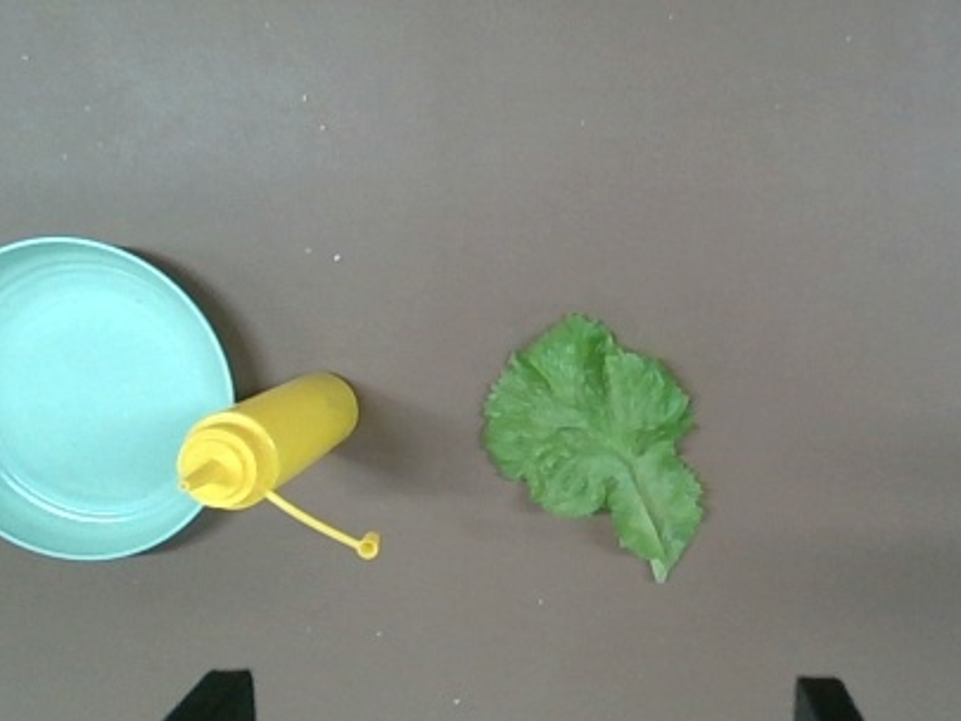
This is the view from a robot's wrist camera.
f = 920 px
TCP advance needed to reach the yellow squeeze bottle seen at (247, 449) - 26 centimeters
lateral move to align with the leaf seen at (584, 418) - 1 centimeter right
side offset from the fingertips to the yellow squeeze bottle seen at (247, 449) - 14 centimeters left
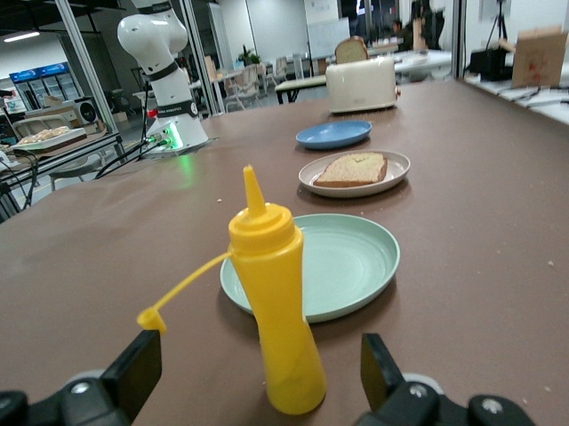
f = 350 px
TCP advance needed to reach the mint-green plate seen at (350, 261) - 23 centimeters
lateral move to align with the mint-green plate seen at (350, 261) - 9 centimeters right
